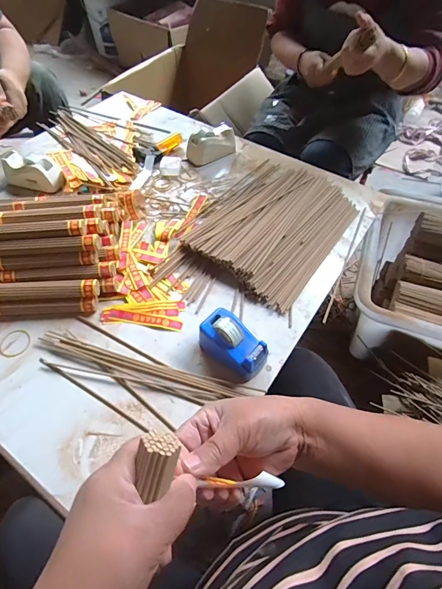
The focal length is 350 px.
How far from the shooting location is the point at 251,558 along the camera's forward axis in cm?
29.6

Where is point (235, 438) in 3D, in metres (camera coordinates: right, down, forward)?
(0.011, 0.110, 0.265)

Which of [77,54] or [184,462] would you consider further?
[77,54]

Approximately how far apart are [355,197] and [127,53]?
5.860ft

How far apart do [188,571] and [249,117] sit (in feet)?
3.76

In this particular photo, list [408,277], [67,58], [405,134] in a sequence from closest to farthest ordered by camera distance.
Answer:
1. [408,277]
2. [405,134]
3. [67,58]

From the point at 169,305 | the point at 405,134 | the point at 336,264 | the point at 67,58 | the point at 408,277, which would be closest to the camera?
the point at 169,305

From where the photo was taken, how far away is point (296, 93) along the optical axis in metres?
0.99

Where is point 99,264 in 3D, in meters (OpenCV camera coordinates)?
(-0.197, -0.049, 0.559)

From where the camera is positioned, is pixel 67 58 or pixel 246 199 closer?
pixel 246 199

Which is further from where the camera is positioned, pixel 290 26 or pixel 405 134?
pixel 405 134

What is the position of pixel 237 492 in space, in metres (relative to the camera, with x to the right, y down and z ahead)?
(0.012, 0.148, 0.261)

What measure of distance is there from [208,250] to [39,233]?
26.5 cm

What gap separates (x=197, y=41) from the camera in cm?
120.6

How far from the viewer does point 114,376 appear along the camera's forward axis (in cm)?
49.7

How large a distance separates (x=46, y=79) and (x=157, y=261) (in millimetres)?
721

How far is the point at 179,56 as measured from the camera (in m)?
1.21

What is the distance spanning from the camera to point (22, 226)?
1.758ft

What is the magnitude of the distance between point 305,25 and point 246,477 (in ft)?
3.40

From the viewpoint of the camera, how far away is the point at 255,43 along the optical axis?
1.11 m

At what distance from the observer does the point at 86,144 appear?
32.19 inches

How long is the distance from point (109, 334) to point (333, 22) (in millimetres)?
893

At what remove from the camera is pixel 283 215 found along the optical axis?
2.155 ft
